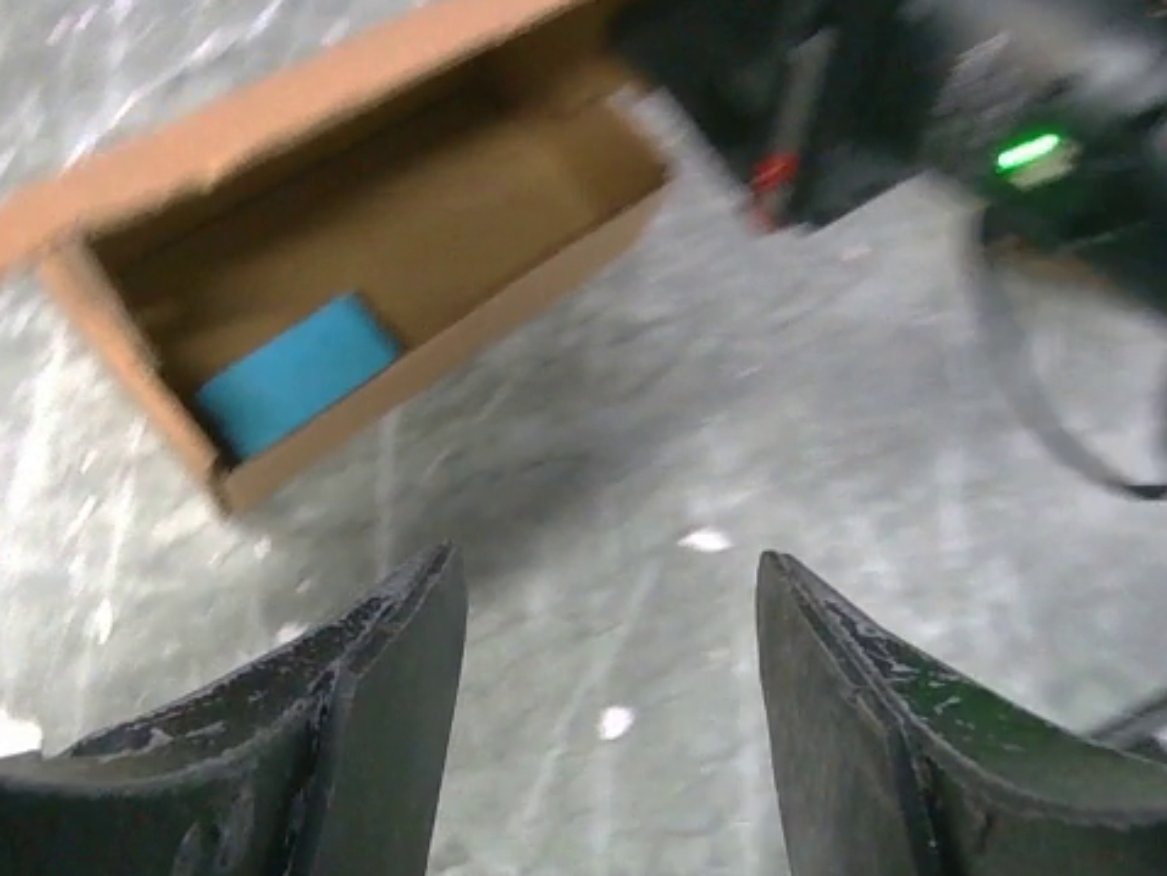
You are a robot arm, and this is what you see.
| direct distance the box located at column 445, row 172–the small blue block located at column 267, row 396 | 119mm |
| true width of the small blue block located at column 267, row 396 | 27mm |
| length (the small blue block located at column 267, row 396) | 59mm |
| nearest to cam (the box located at column 445, row 172|the small blue block located at column 267, row 396) | The small blue block |
